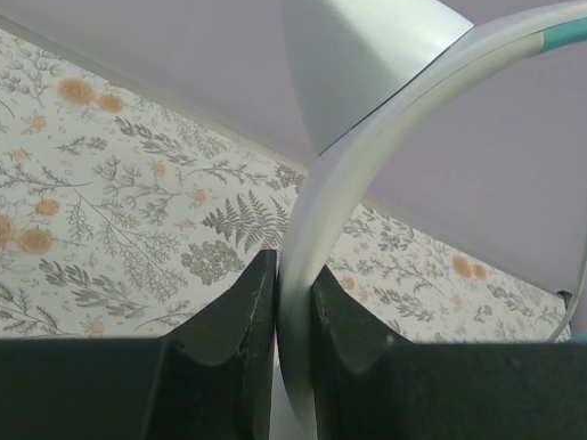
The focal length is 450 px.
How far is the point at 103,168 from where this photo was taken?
0.505 m

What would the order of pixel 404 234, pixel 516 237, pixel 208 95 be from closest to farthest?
pixel 208 95
pixel 404 234
pixel 516 237

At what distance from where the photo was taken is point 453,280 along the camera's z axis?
27.42 inches

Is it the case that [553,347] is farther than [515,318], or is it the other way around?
[515,318]

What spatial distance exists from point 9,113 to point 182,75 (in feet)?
0.687

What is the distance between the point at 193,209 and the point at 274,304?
17.12 inches

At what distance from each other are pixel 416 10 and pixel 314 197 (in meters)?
0.050

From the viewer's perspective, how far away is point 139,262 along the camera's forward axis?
1.559 feet

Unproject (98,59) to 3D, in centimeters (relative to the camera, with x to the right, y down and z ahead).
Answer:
(-25.4, -20.9, 57.4)

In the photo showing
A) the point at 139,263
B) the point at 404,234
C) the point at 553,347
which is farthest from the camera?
the point at 404,234

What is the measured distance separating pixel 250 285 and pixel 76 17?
0.568 metres

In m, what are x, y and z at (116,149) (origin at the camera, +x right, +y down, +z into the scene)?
(-0.208, -0.083, 0.524)

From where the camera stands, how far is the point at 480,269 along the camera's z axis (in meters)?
0.744

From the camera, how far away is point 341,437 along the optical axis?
6.0cm

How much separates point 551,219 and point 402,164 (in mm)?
258

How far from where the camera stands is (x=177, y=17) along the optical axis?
20.63 inches

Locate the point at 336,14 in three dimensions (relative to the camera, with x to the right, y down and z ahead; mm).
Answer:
(10, -48, 103)

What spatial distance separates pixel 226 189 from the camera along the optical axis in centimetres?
57.3

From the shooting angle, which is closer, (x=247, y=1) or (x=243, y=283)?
(x=243, y=283)

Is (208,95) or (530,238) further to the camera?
(530,238)

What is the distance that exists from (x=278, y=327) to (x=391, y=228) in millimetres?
589

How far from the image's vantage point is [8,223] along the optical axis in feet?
1.411

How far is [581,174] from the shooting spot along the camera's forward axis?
0.612m
